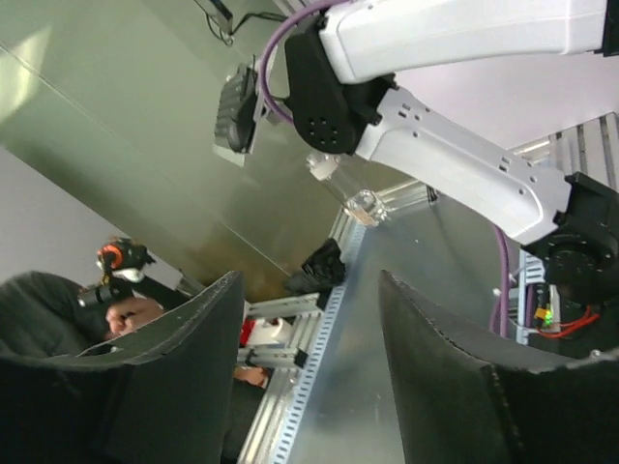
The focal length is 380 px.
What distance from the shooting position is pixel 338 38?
293 millimetres

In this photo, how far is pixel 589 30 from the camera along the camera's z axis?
207 mm

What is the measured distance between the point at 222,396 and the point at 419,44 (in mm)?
262

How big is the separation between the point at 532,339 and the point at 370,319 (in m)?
0.281

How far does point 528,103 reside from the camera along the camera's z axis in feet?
1.953

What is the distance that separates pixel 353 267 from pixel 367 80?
54.2 centimetres

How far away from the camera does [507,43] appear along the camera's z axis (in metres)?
0.235

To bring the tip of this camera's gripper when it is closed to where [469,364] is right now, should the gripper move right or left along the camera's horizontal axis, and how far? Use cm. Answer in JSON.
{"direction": "right", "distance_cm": 2.7}

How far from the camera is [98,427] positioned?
56 millimetres

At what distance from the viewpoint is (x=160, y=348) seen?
7.5 centimetres

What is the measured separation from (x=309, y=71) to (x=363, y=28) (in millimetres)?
56

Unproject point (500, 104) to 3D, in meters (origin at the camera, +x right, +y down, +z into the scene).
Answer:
(0.321, -0.210, 0.614)

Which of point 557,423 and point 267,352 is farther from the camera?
point 267,352

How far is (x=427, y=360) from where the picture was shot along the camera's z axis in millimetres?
81

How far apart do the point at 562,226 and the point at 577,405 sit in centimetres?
37.2

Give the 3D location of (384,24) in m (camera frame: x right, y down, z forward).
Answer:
(0.056, -0.149, 0.269)

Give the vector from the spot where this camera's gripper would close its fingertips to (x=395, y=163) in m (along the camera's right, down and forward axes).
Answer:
(0.088, -0.084, 0.220)

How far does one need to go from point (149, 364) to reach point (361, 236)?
822 millimetres

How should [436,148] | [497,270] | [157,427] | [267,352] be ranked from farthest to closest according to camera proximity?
[267,352]
[497,270]
[436,148]
[157,427]

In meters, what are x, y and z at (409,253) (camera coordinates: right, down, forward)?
(0.194, 0.042, 0.712)

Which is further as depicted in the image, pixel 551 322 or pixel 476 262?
pixel 476 262

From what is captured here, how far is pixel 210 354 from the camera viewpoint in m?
0.099

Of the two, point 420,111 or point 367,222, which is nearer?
point 420,111

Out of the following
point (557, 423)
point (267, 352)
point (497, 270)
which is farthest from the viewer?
point (267, 352)

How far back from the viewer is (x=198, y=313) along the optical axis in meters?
0.097

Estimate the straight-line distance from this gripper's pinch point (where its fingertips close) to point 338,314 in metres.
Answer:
0.615

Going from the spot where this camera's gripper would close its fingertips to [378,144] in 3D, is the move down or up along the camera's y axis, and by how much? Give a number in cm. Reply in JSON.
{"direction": "up", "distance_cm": 10.0}
